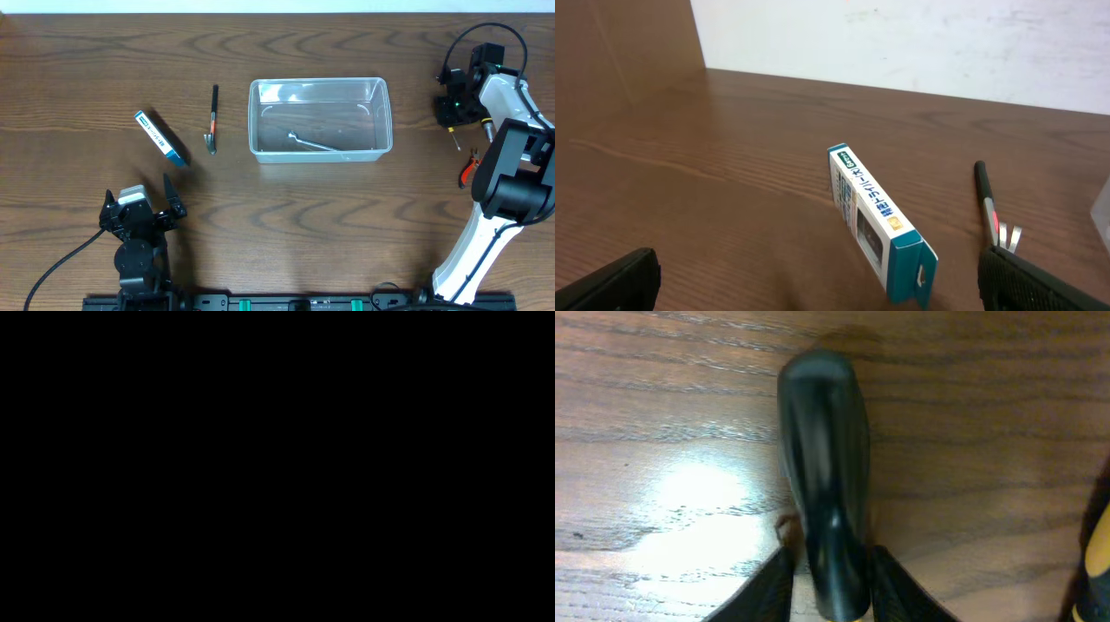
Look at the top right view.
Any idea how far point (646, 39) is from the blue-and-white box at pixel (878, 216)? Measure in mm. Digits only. 576
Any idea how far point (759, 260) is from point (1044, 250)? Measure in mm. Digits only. 276
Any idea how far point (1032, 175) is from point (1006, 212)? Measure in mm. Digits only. 93
